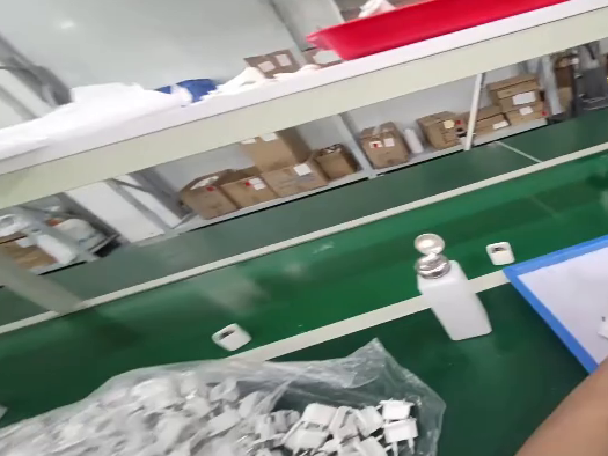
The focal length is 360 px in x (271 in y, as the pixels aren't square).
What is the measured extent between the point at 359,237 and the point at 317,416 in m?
0.548

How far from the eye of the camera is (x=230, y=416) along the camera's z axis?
20.12 inches

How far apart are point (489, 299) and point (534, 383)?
152 millimetres

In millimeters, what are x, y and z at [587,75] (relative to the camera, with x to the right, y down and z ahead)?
(1071, -816, 1126)

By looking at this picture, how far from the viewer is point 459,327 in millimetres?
442

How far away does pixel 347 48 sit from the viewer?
0.397 metres

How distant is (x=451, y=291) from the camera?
0.422 metres

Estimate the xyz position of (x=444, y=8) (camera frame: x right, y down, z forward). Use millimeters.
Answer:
(139, -312, 353)

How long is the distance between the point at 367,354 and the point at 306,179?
117.93 inches

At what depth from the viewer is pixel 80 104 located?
0.514 metres

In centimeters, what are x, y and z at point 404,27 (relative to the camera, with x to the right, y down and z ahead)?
(10.0, -28.6, 37.1)

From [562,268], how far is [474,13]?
454 mm

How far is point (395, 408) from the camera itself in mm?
419

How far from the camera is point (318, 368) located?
41.1 centimetres

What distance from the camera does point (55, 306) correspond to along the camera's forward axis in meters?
1.282

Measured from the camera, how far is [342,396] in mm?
477
